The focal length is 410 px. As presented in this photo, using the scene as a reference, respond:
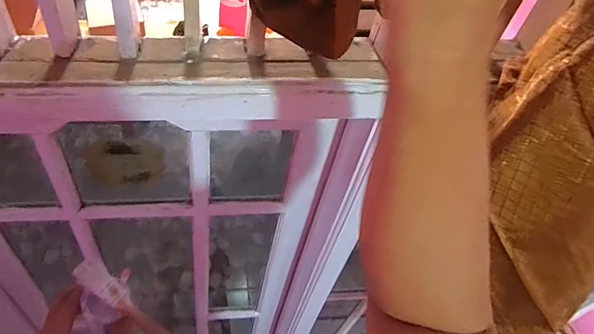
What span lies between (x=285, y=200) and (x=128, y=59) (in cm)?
38.0

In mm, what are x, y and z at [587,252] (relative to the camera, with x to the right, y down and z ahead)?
(256, 74, 418)

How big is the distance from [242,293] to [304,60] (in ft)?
6.362

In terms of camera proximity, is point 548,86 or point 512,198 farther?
point 512,198

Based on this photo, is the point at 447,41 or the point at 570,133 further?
the point at 570,133

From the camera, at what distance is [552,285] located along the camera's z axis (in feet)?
1.500

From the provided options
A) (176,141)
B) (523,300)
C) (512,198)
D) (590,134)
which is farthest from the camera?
(176,141)

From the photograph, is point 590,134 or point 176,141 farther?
point 176,141

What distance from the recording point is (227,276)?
2.242 meters

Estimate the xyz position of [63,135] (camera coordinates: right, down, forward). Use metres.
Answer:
(-0.321, -0.043, 0.515)

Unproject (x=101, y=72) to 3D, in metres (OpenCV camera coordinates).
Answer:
(-0.198, -0.095, 0.380)

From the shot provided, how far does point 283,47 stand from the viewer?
1.482 ft

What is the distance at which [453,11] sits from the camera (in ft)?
0.593

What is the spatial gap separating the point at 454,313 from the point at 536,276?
18.4 cm

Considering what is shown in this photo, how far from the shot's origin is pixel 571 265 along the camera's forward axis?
0.433 m

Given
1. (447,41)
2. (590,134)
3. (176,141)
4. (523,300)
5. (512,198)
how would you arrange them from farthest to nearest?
(176,141), (523,300), (512,198), (590,134), (447,41)

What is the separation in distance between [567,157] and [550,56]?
0.083m

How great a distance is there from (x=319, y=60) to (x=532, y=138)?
8.00 inches

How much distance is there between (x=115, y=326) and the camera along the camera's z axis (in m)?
0.455

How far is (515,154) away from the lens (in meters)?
0.369

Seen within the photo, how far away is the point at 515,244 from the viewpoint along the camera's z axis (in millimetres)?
419

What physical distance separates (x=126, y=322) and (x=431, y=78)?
42.6 centimetres

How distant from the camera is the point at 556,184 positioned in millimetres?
367
